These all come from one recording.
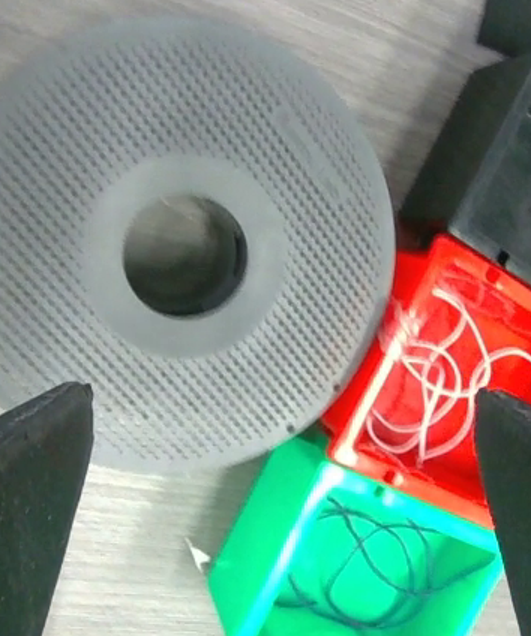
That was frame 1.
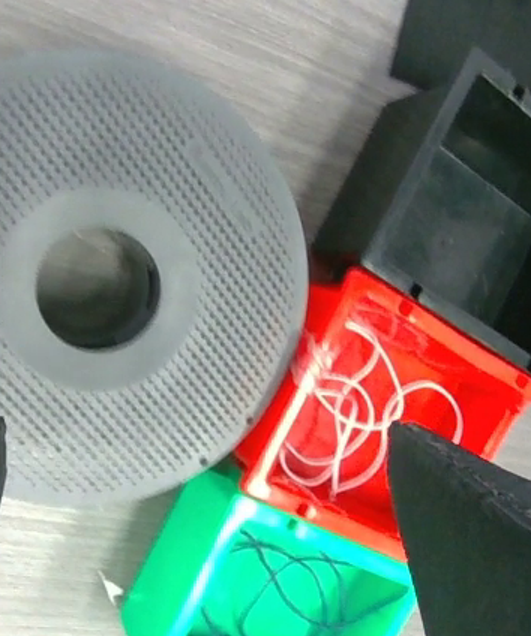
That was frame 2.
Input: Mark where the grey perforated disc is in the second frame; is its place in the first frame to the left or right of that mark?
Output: Right.
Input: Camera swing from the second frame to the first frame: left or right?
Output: Left.
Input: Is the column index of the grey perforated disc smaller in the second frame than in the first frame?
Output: Yes.
